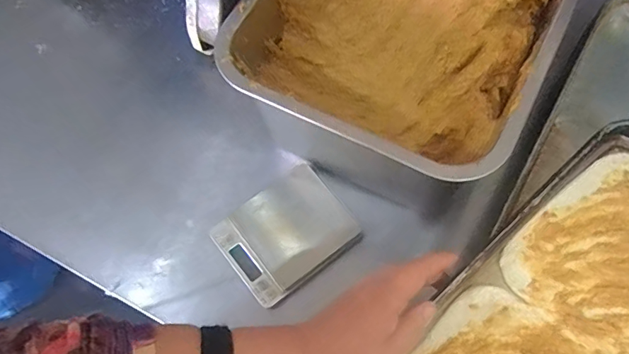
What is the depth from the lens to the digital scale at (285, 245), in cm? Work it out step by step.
Edges: (237, 273), (336, 196)
True span parallel to the image plane ≈ 12.9 cm
Span in the image = √((336 − 237)² + (273 − 196)²) = 125 px
Focal length ≈ 490 px
Depth = focal length × true span / span in the image = 490 × 12.9 / 125 = 50.6 cm
